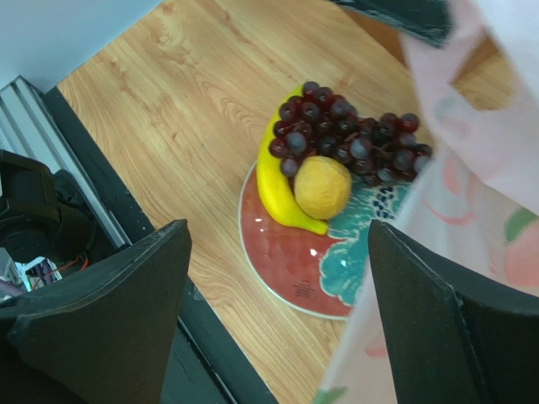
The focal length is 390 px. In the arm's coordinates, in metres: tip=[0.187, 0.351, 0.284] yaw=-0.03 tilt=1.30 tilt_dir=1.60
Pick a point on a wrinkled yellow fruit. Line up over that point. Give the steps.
Wrinkled yellow fruit: at (322, 178)
Going straight down, the gripper lands at: (331, 306)
Error right in the picture ≈ 0.003 m
Error up in the picture ≈ 0.111 m
Picture right, in the arm's axes = (cos(yaw), sin(yaw)) = (cos(-0.03), sin(-0.03)) = (1.000, -0.030)
Picture up, in the arm's axes = (-sin(yaw), cos(yaw)) = (0.030, 1.000)
Move = error right × picture right + error up × picture up = 0.003 × (1.000, -0.030) + 0.111 × (0.030, 1.000) = (0.006, 0.111) m
New position = tip + move = (0.187, 0.351) + (0.006, 0.111) = (0.193, 0.462) m
Length of the move = √(0.006² + 0.111²) = 0.111 m
Already lined up (within 0.02 m)? 0.111 ≥ 0.02, so no
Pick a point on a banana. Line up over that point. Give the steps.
Banana: at (274, 192)
Going straight down, the gripper lands at: (331, 306)
Error right in the picture ≈ -0.048 m
Error up in the picture ≈ 0.110 m
Picture right, in the arm's axes = (cos(yaw), sin(yaw)) = (cos(-0.03), sin(-0.03)) = (1.000, -0.030)
Picture up, in the arm's axes = (-sin(yaw), cos(yaw)) = (0.030, 1.000)
Move = error right × picture right + error up × picture up = -0.048 × (1.000, -0.030) + 0.110 × (0.030, 1.000) = (-0.045, 0.111) m
New position = tip + move = (0.187, 0.351) + (-0.045, 0.111) = (0.142, 0.462) m
Length of the move = √((-0.045)² + 0.111²) = 0.120 m
Already lined up (within 0.02 m)? 0.120 ≥ 0.02, so no
